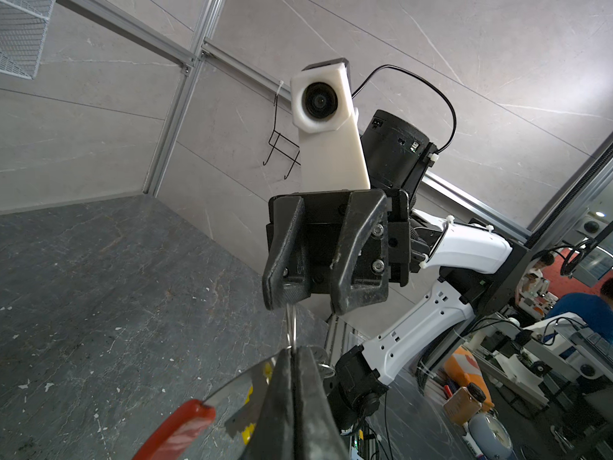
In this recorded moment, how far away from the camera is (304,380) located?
0.080 metres

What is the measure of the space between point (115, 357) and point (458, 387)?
3.020 ft

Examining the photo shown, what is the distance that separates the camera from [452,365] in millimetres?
856

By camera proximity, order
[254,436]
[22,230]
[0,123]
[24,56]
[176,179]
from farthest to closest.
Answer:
[176,179]
[22,230]
[0,123]
[24,56]
[254,436]

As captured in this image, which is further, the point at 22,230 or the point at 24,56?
the point at 22,230

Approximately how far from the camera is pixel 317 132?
0.170 metres

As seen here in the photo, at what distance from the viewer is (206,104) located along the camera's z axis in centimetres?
77.4

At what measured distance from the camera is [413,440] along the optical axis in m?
0.596

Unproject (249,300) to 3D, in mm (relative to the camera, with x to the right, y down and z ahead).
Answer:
(-151, 170, 679)

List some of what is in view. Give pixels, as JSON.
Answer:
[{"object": "red sleeve", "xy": [183, 426]}, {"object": "yellow tag", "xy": [267, 370]}]

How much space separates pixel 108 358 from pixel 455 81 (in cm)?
88.0

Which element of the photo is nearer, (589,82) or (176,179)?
(589,82)

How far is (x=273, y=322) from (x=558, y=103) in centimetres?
81.7

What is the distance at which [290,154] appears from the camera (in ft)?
2.475

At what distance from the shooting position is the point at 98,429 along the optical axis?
0.328 metres

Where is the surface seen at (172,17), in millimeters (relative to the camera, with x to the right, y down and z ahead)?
(-337, -499, 609)

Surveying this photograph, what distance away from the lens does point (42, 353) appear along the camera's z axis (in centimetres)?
35.5

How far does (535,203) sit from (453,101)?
30.6cm
